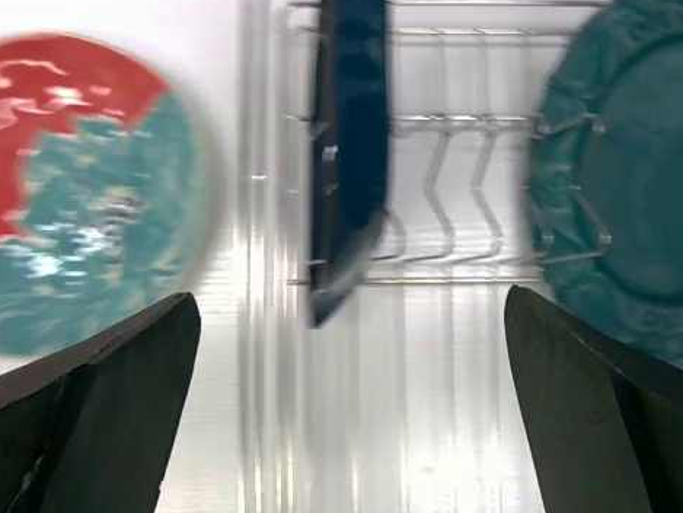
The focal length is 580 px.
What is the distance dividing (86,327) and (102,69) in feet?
0.555

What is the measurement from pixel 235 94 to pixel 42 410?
1.138 feet

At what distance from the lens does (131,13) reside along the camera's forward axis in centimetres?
40.6

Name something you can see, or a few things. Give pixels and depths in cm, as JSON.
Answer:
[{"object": "teal plate", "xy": [682, 166], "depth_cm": 27.5}, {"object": "navy plate", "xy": [347, 123], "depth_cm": 23.2}]

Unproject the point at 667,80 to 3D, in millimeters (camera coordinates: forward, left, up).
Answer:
(283, -168, 90)

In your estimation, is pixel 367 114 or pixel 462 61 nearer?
pixel 367 114

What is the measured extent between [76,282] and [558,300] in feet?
1.010

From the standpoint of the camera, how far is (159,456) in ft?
0.415

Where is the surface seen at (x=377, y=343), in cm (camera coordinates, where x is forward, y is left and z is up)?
(38.9, -2.5, -5.8)

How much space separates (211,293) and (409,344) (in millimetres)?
137

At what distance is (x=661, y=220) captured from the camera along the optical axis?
11.28 inches

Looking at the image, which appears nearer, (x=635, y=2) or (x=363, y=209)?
(x=363, y=209)

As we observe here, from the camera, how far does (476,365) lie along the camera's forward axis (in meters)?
0.389

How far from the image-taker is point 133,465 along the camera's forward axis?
114 mm

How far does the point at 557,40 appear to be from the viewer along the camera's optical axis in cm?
40.3

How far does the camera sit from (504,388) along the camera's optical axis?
0.388m

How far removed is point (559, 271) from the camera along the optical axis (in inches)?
13.72

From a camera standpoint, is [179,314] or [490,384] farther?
[490,384]
